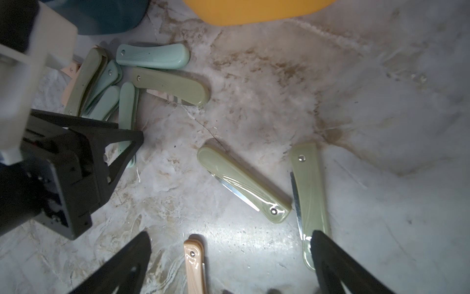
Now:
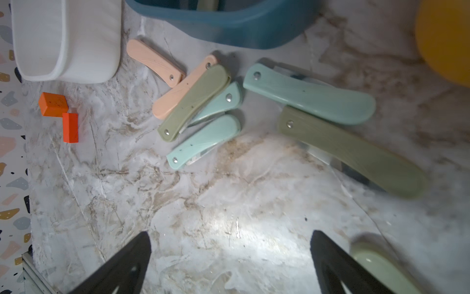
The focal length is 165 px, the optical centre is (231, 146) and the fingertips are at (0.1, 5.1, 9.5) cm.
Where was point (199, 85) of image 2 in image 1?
[85, 67]
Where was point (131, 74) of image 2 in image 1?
[44, 78]
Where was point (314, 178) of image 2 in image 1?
[173, 114]
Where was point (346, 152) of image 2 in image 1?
[168, 86]
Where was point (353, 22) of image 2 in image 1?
[170, 3]
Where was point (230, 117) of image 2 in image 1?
[113, 86]
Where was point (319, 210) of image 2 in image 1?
[180, 136]
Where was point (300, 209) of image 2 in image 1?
[171, 140]
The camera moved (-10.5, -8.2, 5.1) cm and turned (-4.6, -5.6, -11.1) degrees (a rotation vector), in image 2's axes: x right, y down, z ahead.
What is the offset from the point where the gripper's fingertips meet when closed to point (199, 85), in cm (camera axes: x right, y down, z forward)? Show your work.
In image 1: (85, 67)
Lens distortion: small
Without the rotation = (85, 67) rotated by (4.6, 5.6, 11.1) degrees = (124, 32)
Shift in x = 124 - 199 = -75 px
Pixels from centre = 124 - 231 = -107 px
Depth = (focal length · move right - pixels from centre · move ahead) / shift = (165 · (-10.5) - (-107) · 5.1) / (-75) = (-1732.5 - (-545.7)) / (-75) = -1186.8 / (-75) = 15.8 cm
Right of the camera ≈ -3.0 cm
Down from the camera ≈ -5.4 cm
Offset = (right, down, depth) - fingertips = (-3.0, -5.4, 15.8) - (0.1, 5.1, 9.5) = (-3.1, -10.5, 6.3) cm
Would closing now pinch that exact spot? no
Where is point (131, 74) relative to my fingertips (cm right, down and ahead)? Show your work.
In image 1: (44, 78)
Lens distortion: small
Without the rotation = (44, 78) rotated by (4.6, 5.6, 11.1) degrees = (87, 37)
Shift in x = 87 - 131 = -44 px
Pixels from centre = 87 - 231 = -144 px
Depth = (focal length · move right - pixels from centre · move ahead) / shift = (165 · (-10.5) - (-144) · 5.1) / (-44) = (-1732.5 - (-734.4)) / (-44) = -998.1 / (-44) = 22.7 cm
Right of the camera ≈ -13.8 cm
Down from the camera ≈ -9.1 cm
Offset = (right, down, depth) - fingertips = (-13.8, -9.1, 22.7) - (0.1, 5.1, 9.5) = (-13.9, -14.2, 13.2) cm
Would closing now pinch that exact spot? no
